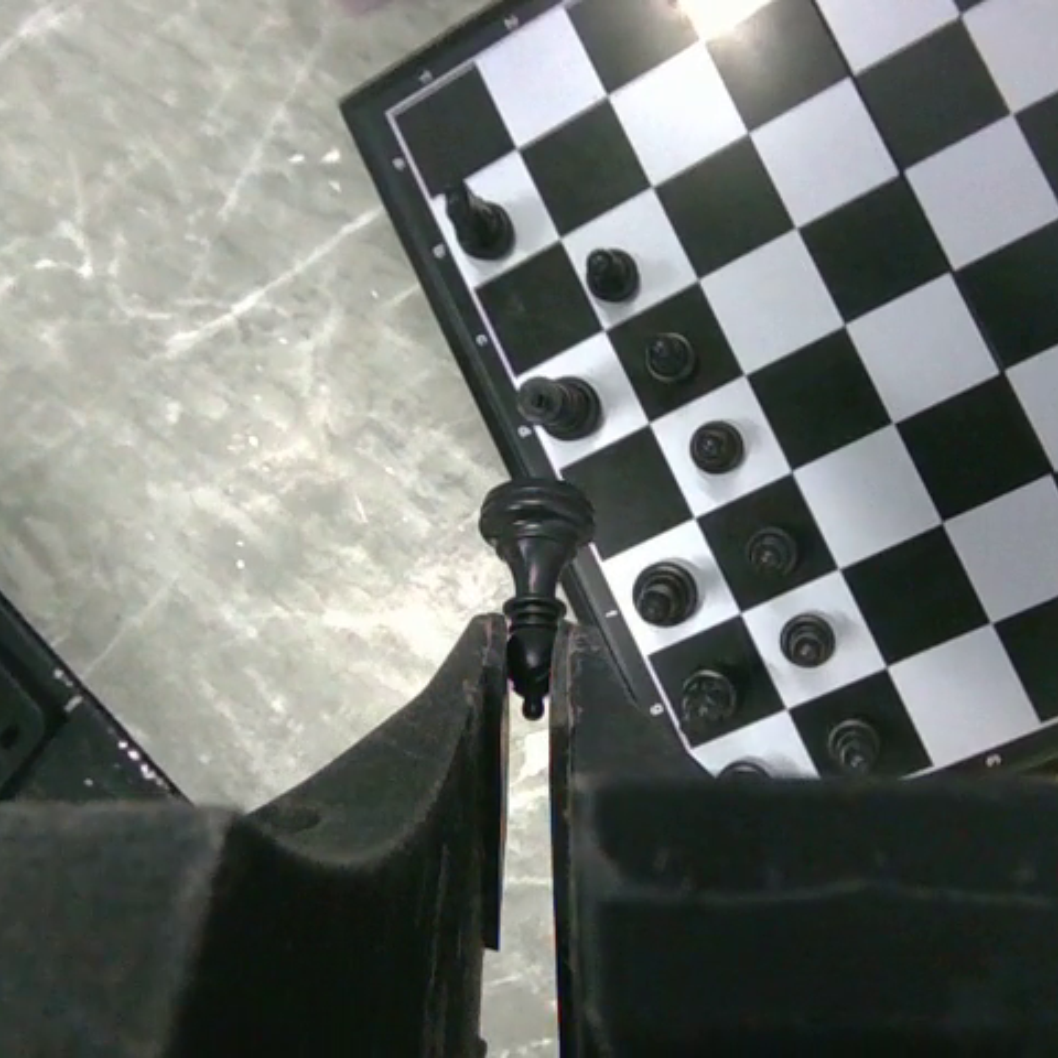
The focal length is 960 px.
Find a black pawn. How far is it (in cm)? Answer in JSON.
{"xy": [558, 402], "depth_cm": 28.3}
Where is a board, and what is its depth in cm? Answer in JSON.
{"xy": [895, 181], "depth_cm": 27.1}
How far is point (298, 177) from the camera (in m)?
0.331
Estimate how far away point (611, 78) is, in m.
0.288
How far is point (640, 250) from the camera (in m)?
0.289
